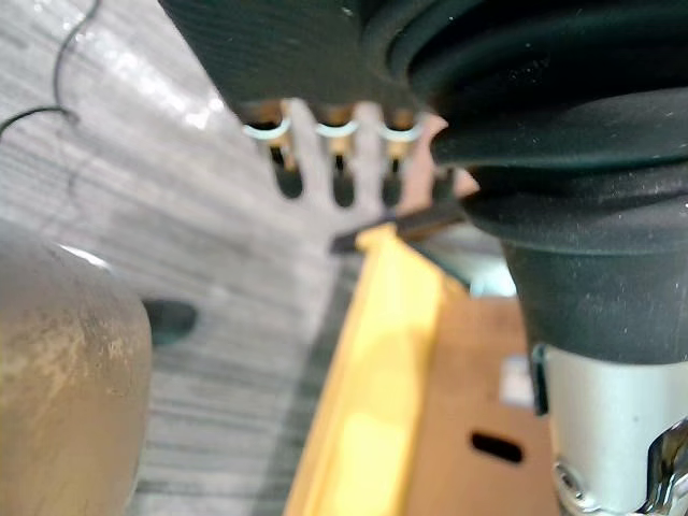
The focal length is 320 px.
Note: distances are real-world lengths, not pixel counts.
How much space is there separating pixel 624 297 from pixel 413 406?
0.505 m

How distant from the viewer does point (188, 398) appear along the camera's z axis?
0.524 m

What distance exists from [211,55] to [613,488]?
0.126m

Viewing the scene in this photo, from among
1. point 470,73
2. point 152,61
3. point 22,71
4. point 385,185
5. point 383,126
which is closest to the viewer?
point 470,73

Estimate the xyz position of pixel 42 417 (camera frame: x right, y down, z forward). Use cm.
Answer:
(-11.7, 5.6, 12.2)

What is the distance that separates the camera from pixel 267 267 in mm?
622

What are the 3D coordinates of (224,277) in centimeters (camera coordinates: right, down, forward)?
(-22.7, 1.6, 57.4)

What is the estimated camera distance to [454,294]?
571 millimetres

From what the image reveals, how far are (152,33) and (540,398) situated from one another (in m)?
0.731

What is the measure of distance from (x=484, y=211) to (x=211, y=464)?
0.628m

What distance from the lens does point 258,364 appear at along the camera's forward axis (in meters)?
0.596

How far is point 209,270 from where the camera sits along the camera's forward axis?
0.560 meters

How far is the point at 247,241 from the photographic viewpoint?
60.5cm

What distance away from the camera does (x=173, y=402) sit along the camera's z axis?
0.511 meters

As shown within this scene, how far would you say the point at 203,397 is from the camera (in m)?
0.536

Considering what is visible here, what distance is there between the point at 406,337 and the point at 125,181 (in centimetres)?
50.1

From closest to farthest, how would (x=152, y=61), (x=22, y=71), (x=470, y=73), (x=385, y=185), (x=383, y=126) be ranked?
(x=470, y=73) → (x=383, y=126) → (x=385, y=185) → (x=22, y=71) → (x=152, y=61)

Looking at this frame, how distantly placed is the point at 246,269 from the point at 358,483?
15.23 inches

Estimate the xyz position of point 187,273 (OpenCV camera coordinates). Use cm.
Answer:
(-27.5, 0.8, 54.1)

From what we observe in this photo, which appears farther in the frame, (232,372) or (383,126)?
(232,372)

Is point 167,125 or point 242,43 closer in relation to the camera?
point 242,43

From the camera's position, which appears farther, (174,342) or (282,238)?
(282,238)

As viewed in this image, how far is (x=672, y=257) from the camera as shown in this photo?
50mm
